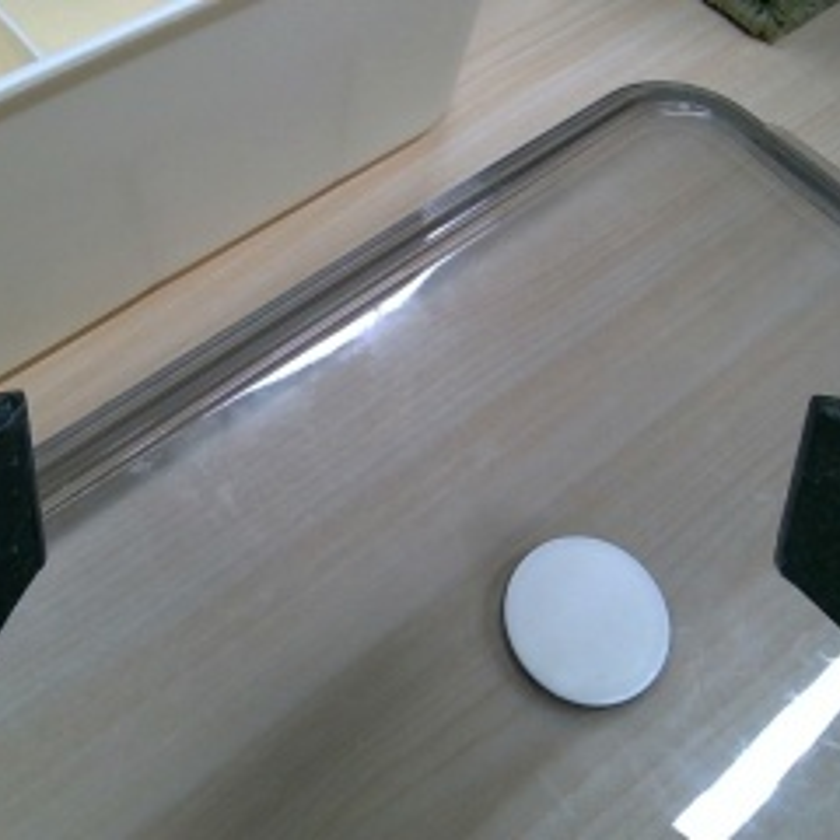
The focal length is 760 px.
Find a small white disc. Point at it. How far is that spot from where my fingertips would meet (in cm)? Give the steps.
Where the fingertips would meet: at (425, 463), depth ~ 11.2 cm
Small white disc: at (586, 621), depth ~ 15.7 cm
Forward = object depth - fingertip depth = 15.7 - 11.2 = 4.5 cm
Right of the fingertips ~ 3.8 cm
Down from the fingertips ~ 3.6 cm
Distance = sqrt(forward**2 + right**2 + down**2) = sqrt(4.5**2 + 3.8**2 + 3.6**2) = 6.9 cm
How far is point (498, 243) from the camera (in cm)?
20.6
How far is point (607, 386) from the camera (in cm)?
18.8
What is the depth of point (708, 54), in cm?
24.5
